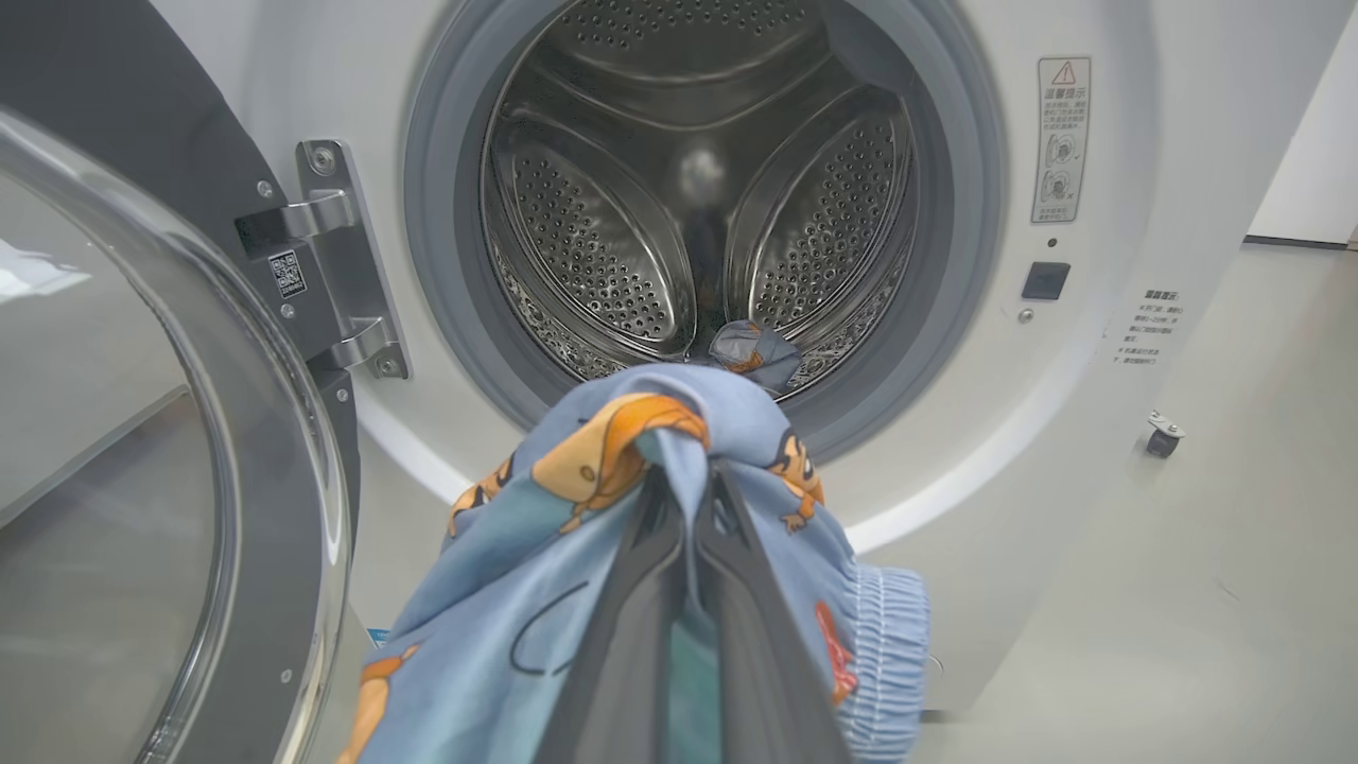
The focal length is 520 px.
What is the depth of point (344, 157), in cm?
26.9
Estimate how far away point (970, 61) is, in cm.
23.7
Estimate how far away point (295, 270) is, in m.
0.255
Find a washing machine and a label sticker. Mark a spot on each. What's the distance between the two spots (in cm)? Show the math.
Washing machine: pixel (436, 205), depth ≈ 28.5 cm
Label sticker: pixel (1063, 72), depth ≈ 23.9 cm
Difference across the image ≈ 32.0 cm
Depth difference = 28.5 - 23.9 = 4.6 cm
Distance = √(difference across the image² + depth difference²) = √(32.0² + 4.6²) = 32.3 cm
